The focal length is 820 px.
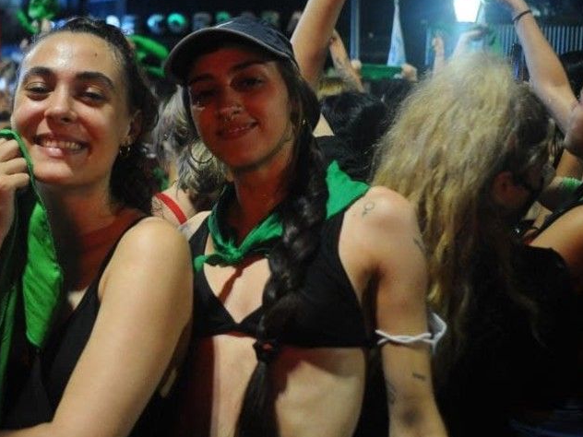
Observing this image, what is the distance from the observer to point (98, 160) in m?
2.14

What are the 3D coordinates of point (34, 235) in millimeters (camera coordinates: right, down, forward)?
(-610, 41, 1914)

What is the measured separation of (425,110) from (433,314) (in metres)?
0.83

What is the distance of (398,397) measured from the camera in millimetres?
2169

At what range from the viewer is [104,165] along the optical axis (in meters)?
2.16

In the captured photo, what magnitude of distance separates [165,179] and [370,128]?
1107 millimetres

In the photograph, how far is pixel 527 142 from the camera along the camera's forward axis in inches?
111

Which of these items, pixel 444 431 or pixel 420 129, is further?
pixel 420 129

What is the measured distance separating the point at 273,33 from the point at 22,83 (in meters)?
0.72

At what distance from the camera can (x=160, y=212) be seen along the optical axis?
328 cm

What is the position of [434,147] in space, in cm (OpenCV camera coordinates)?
(47, -23, 277)

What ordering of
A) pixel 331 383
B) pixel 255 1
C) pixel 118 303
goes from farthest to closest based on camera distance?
pixel 255 1, pixel 331 383, pixel 118 303

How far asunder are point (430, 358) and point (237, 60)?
38.2 inches

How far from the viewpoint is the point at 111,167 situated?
7.29 ft

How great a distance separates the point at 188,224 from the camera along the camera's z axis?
2.59 m

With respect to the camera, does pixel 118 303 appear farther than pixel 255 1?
No

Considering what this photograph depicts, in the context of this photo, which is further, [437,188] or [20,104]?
[437,188]

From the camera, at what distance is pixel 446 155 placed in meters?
2.73

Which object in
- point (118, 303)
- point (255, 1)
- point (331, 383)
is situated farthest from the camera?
point (255, 1)

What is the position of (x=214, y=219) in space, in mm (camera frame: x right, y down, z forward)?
(-227, 4, 2412)

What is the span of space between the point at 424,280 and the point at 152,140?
3.03 m

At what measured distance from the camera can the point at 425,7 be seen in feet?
49.5

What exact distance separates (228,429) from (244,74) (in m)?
0.97
